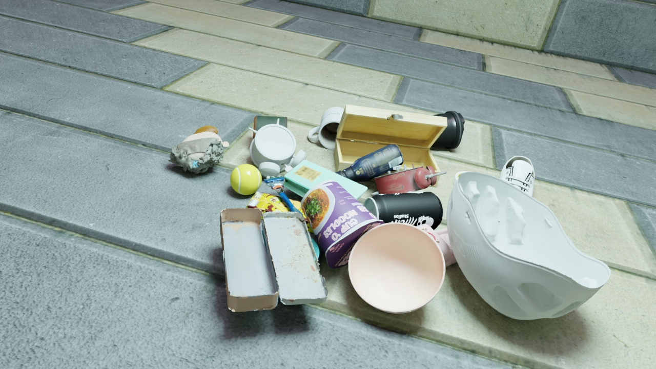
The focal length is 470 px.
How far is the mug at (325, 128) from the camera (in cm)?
125.7
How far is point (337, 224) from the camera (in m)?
0.767
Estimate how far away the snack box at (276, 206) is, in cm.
94.2
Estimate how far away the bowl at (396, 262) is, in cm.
77.3
